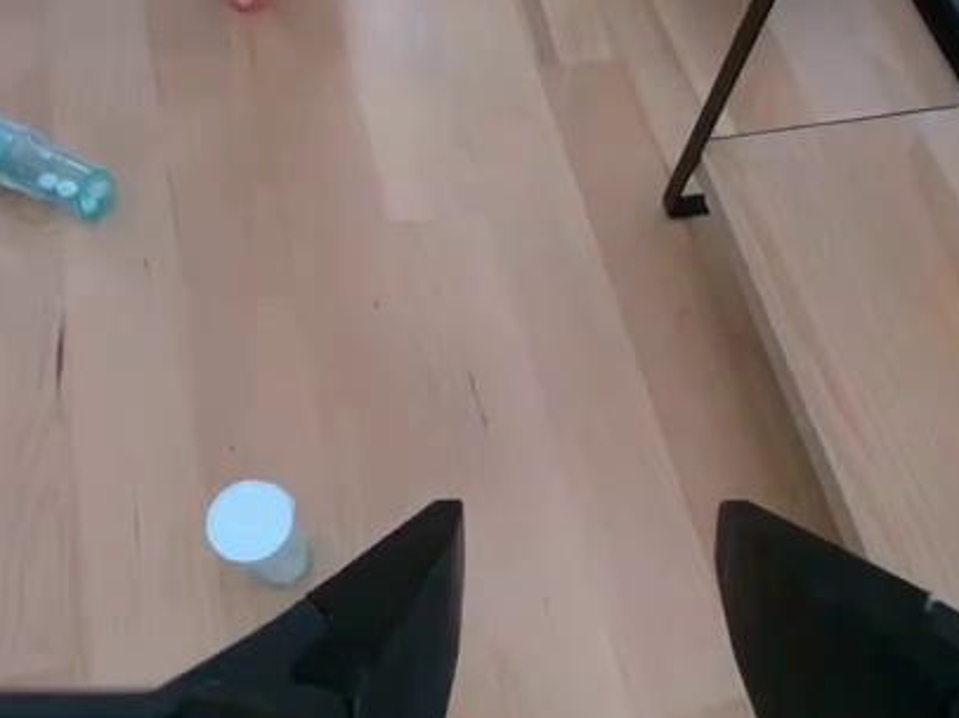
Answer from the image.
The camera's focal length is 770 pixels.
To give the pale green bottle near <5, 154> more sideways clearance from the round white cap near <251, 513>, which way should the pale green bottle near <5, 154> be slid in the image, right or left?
Left
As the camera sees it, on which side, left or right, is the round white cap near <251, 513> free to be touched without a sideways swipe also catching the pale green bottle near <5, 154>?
Right
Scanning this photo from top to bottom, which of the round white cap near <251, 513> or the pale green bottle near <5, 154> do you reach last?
The round white cap
